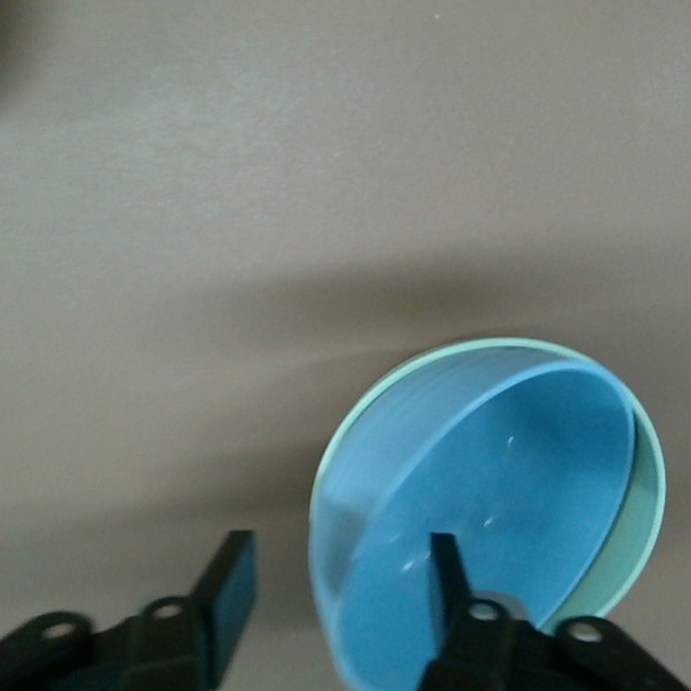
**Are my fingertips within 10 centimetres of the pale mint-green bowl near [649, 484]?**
No

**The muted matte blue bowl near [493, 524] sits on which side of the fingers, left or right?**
Right

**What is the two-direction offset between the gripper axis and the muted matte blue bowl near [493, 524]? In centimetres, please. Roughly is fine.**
Right by 6 centimetres and down by 3 centimetres

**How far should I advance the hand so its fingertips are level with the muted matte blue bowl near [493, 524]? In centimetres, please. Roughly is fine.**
9 centimetres

